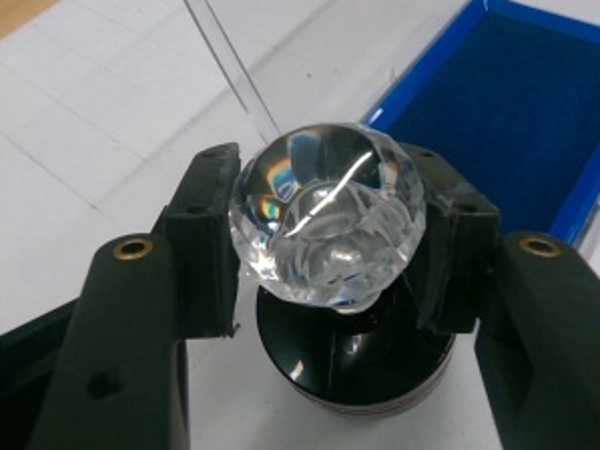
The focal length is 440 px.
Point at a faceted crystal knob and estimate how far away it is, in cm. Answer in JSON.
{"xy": [328, 205], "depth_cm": 9.0}
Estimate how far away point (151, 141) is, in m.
0.20
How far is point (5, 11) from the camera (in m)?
0.32
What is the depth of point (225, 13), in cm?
24.9
